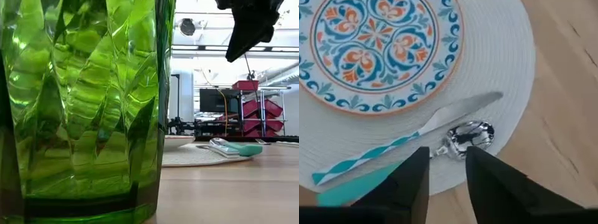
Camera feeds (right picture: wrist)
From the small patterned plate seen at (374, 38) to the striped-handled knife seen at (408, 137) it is 12.6 centimetres.
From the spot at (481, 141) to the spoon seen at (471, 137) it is 1.3 centimetres.
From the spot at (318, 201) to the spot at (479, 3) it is 30.0 centimetres.
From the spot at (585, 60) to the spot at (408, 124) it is 23.7 centimetres.
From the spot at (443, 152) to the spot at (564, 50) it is 20.3 centimetres.
